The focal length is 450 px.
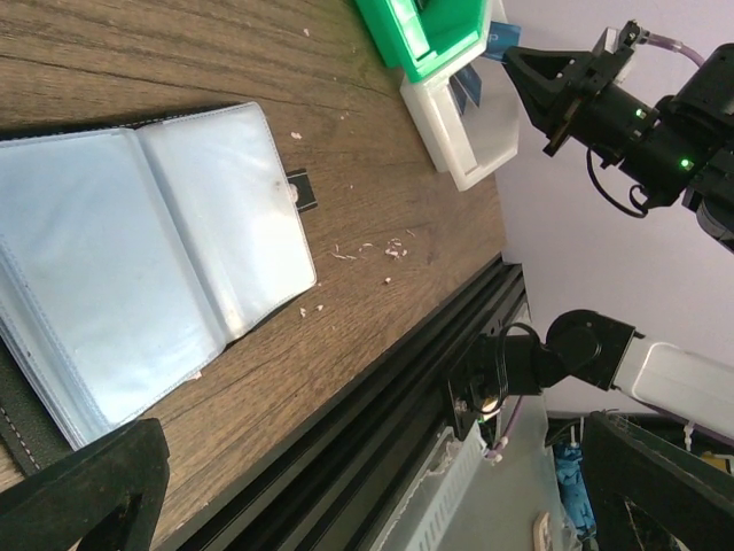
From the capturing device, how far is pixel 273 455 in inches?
8.96

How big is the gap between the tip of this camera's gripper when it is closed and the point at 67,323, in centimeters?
10.7

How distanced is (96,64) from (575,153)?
0.658 m

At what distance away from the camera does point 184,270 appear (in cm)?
17.9

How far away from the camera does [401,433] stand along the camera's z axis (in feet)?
1.106

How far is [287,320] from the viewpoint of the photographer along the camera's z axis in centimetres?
24.5

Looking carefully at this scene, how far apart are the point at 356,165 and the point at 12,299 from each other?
23.7 centimetres

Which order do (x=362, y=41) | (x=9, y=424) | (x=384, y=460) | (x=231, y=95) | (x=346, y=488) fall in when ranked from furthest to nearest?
1. (x=362, y=41)
2. (x=384, y=460)
3. (x=346, y=488)
4. (x=231, y=95)
5. (x=9, y=424)

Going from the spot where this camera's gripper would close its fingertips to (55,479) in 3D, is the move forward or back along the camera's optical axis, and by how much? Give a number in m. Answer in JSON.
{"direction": "back", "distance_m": 0.029}

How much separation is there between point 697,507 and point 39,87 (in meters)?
0.206

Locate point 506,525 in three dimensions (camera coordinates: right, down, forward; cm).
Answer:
(15.7, 28.7, 52.0)

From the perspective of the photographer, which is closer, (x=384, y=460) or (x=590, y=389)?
(x=384, y=460)

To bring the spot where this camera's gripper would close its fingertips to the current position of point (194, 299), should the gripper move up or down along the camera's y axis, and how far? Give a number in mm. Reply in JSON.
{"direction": "up", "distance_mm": 27}

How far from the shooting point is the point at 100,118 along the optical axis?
16.8cm

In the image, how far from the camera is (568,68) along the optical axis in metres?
0.417

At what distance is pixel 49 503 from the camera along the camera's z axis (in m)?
0.062

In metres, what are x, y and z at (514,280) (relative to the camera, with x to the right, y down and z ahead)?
(0.224, 0.002, 0.706)

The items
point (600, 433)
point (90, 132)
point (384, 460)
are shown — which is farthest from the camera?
point (384, 460)

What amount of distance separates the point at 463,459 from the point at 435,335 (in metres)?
0.123

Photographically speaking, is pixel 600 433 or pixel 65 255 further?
pixel 65 255

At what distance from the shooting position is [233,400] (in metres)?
0.207

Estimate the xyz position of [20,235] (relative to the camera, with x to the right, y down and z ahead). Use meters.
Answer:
(-0.103, -0.013, 0.130)

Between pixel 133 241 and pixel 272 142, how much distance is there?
85mm

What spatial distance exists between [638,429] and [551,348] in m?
0.367

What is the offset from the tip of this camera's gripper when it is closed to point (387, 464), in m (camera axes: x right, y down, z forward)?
(0.010, 0.094, 0.218)

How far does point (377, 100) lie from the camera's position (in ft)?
1.210
